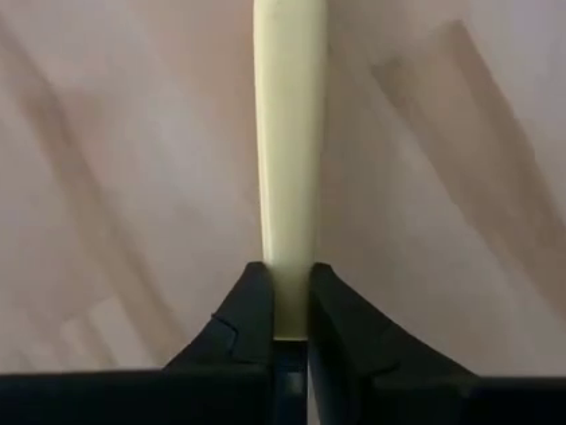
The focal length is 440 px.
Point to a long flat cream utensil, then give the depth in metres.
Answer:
(289, 129), 0.100 metres

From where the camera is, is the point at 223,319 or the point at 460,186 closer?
the point at 223,319

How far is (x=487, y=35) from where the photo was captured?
12.9 cm

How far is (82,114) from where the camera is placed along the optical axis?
0.124 meters

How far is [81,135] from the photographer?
123 mm

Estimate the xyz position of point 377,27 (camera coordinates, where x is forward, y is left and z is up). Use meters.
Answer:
(0.129, -0.027, 0.054)

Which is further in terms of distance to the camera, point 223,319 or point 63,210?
point 63,210

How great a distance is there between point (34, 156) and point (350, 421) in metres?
0.109

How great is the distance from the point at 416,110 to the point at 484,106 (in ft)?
0.064

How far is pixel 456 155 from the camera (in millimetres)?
125

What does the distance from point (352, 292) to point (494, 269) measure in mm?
53

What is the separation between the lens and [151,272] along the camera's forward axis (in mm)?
118

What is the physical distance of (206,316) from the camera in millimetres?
117

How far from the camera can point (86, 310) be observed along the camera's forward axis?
4.59 inches

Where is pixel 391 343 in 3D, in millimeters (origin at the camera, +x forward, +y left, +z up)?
(68, -17, -20)

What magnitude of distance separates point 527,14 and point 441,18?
0.082ft

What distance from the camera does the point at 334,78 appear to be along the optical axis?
0.415 ft

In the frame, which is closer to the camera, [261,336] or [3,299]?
[261,336]
